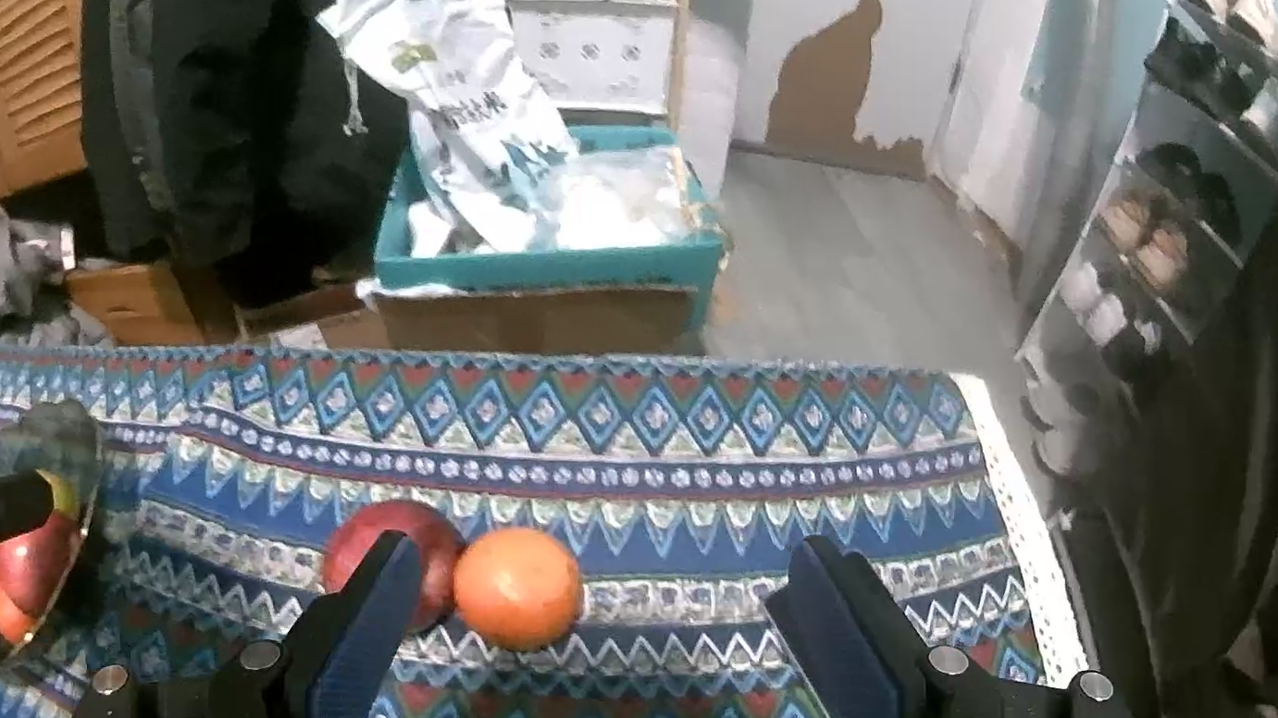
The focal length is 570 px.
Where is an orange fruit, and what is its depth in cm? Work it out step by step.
Position in the image: (517, 587)
Endpoints: (453, 589), (581, 589)
Size in the image = 581 - 453 = 128 px
Real size ~ 6.2 cm
Depth = focal length * real size / size in the image = 570 * 6.2 / 128 = 27.6 cm
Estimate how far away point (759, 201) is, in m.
1.366
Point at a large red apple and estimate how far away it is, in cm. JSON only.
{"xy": [435, 537], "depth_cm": 26.5}
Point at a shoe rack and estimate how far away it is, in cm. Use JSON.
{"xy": [1078, 365], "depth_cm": 84.7}
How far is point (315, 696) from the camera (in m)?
0.066
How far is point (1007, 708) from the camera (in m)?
0.061
